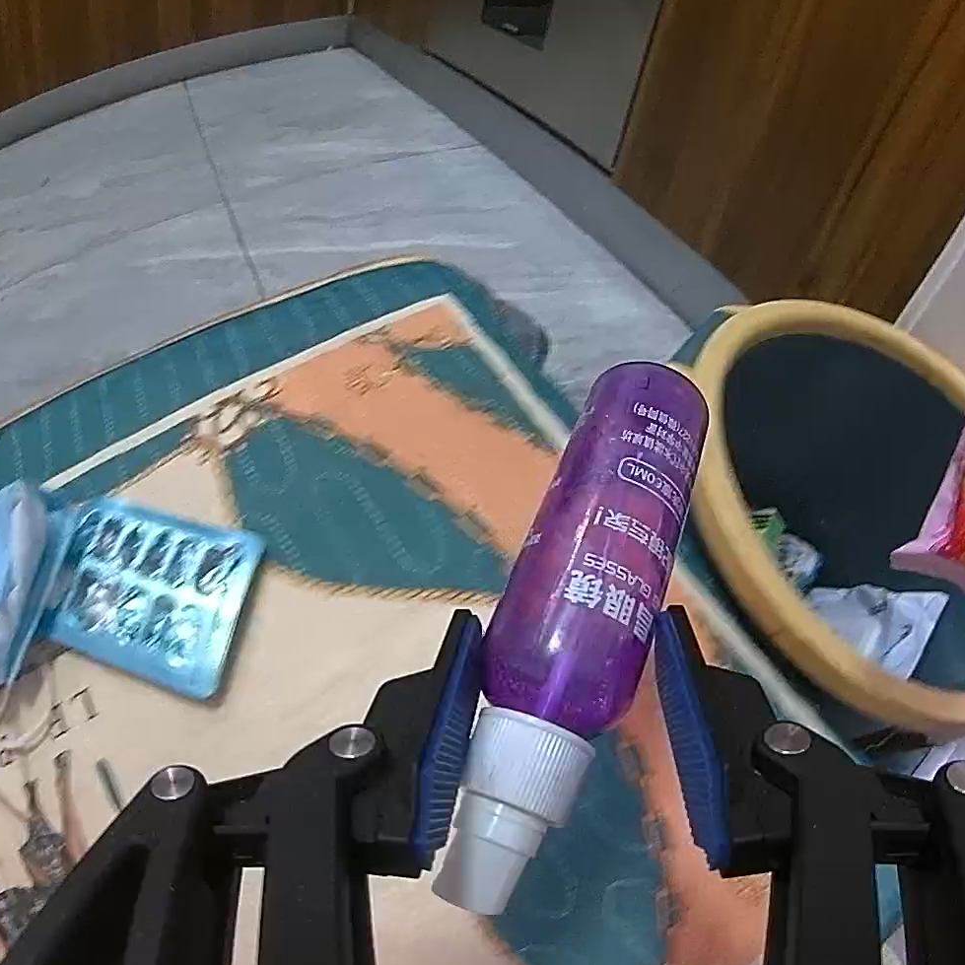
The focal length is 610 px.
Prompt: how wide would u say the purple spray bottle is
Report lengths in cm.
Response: Approximately 2.9 centimeters.

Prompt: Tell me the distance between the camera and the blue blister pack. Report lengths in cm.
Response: Approximately 18.8 centimeters.

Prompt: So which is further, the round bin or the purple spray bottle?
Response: The round bin.

